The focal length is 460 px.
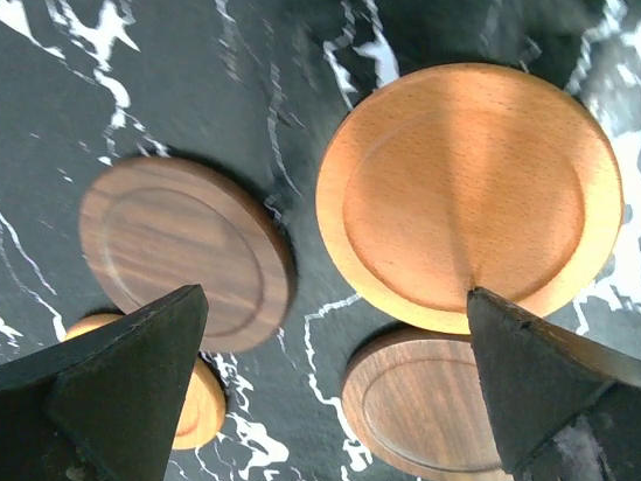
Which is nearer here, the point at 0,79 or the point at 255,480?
the point at 0,79

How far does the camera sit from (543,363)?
9.1 cm

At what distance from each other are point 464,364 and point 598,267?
0.060 meters

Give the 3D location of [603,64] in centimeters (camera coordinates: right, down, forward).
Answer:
(7.1, -4.4, 11.1)

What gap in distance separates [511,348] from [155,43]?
13.5 cm

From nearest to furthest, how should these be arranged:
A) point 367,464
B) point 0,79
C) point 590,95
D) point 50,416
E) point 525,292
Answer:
point 50,416
point 590,95
point 525,292
point 0,79
point 367,464

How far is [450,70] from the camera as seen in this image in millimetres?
115

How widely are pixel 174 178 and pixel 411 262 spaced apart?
8.5 centimetres

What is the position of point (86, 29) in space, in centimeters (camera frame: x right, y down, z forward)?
(-7.4, -6.7, 14.6)

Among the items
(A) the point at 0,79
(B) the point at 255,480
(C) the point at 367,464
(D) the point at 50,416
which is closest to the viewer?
(D) the point at 50,416

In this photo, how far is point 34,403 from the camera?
70mm

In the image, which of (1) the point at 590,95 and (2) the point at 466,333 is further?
(2) the point at 466,333

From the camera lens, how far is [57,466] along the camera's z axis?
76 mm

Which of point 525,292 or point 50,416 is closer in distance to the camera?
point 50,416

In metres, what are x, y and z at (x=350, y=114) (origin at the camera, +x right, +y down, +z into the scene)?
(0.009, -0.036, 0.130)

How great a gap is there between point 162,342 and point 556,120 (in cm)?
11.5

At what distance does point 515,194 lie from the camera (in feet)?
0.417

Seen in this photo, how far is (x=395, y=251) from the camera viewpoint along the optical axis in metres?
0.148

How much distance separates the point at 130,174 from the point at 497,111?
0.122 m

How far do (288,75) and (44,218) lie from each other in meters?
0.130

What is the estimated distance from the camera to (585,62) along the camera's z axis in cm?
11.2

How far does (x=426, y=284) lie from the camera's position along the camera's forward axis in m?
0.151

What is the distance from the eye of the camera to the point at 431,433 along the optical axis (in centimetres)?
19.1
